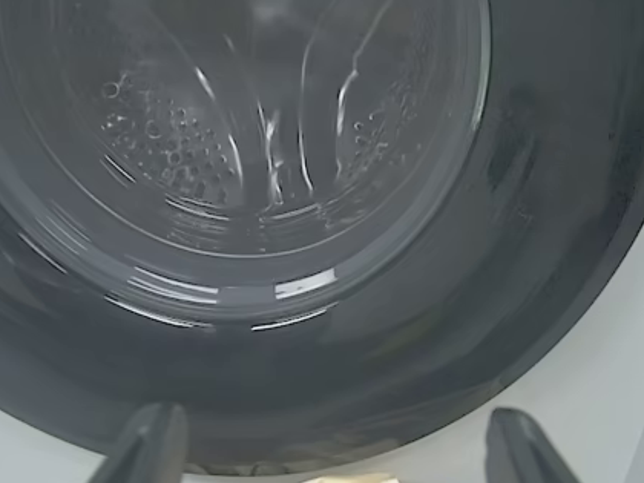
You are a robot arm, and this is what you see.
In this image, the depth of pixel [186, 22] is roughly 0.455 metres.
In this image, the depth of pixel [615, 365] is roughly 0.482 metres.
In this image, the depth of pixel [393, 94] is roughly 0.437 metres.
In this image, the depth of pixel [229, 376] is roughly 0.465 metres.
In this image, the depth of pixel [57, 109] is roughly 0.478 metres.
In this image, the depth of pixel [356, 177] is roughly 0.466 metres.
